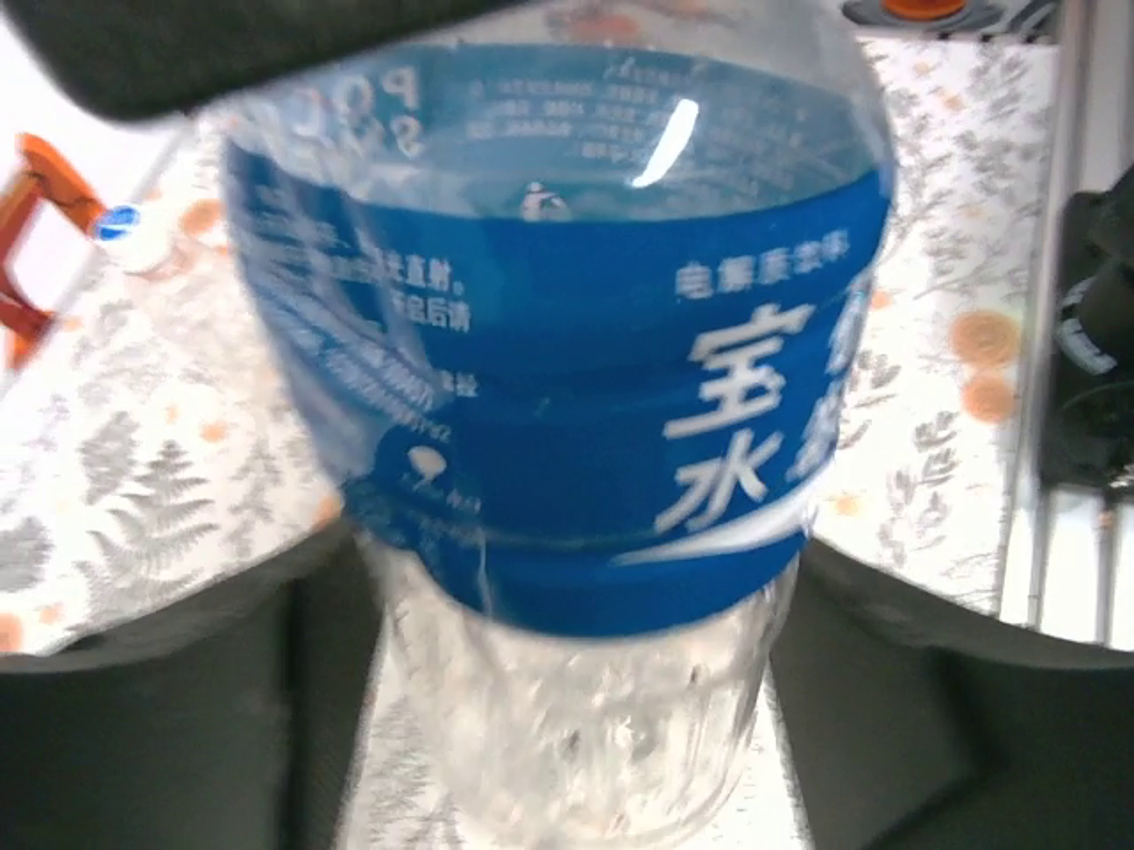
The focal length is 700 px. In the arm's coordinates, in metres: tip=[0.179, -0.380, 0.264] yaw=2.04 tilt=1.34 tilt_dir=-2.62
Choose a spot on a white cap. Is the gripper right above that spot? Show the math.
White cap: at (135, 238)
Where the gripper would land: (665, 672)
Error right in the picture ~ -0.250 m
Error up in the picture ~ 0.197 m
Picture right, in the arm's axes = (cos(yaw), sin(yaw)) = (cos(2.04), sin(2.04)) = (-0.452, 0.892)
Picture up, in the arm's axes = (-sin(yaw), cos(yaw)) = (-0.892, -0.452)
Move = error right * picture right + error up * picture up = -0.250 * (-0.452, 0.892) + 0.197 * (-0.892, -0.452) = (-0.063, -0.312) m
New position = tip + move = (0.179, -0.380) + (-0.063, -0.312) = (0.116, -0.692) m
Distance to move = sqrt((-0.063)**2 + (-0.312)**2) = 0.318 m
Lined up (within 0.02 m)? 0.318 >= 0.02, so no
